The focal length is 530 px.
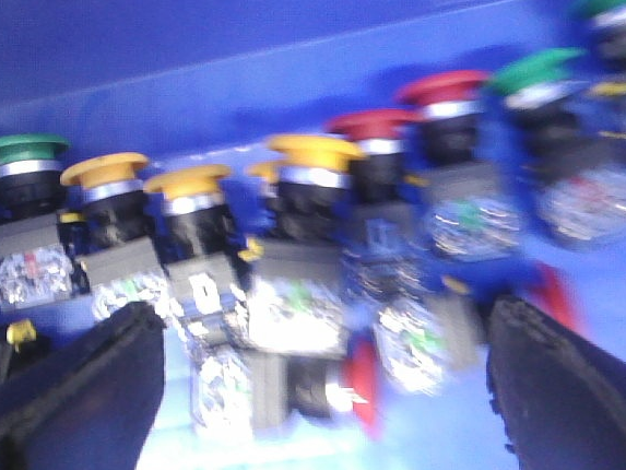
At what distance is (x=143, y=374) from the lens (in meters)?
0.10

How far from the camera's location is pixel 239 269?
230 mm

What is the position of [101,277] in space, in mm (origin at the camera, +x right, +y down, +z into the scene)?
(-92, 18, 235)

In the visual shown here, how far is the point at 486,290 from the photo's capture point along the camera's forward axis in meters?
0.23

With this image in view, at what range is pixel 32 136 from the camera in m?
0.24

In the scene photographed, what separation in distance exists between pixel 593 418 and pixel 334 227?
0.13 metres

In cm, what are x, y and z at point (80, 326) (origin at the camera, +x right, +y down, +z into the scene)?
(-11.3, 4.4, 26.5)

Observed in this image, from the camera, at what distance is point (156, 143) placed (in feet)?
0.87

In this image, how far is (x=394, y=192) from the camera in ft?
0.72

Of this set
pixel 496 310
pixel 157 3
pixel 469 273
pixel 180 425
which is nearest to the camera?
pixel 496 310

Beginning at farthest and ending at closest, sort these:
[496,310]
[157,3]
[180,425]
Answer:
[180,425] → [157,3] → [496,310]

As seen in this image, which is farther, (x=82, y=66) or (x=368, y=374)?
(x=82, y=66)

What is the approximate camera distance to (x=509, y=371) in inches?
3.90

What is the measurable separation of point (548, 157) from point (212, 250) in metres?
0.14

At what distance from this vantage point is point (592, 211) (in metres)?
0.21

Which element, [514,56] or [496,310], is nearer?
[496,310]

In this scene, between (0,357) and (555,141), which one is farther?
(0,357)

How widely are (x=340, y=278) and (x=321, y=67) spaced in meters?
0.11

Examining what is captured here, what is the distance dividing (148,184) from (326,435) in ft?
0.45

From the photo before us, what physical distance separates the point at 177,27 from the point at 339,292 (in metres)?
0.13

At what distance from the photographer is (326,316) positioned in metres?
0.20

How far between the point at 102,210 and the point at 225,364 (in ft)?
0.28

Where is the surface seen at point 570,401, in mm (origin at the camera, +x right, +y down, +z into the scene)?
(37, 24, 79)
